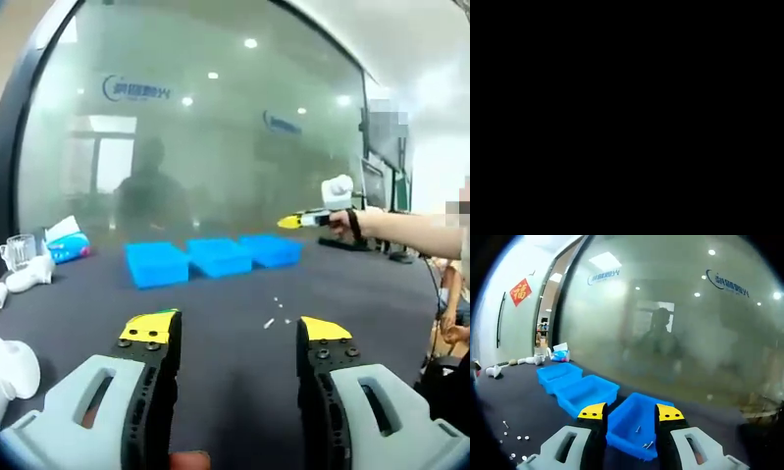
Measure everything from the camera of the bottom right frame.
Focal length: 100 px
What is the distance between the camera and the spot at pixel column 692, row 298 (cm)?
About 29.5 centimeters

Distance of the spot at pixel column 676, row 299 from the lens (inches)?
About 12.7 inches

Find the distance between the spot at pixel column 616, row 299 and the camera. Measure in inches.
About 16.7 inches

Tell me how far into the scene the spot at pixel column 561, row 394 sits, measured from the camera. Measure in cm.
About 19.9 centimeters

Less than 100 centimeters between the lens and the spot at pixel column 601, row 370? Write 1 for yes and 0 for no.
1

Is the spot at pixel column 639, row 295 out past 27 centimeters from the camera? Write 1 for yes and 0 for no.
1

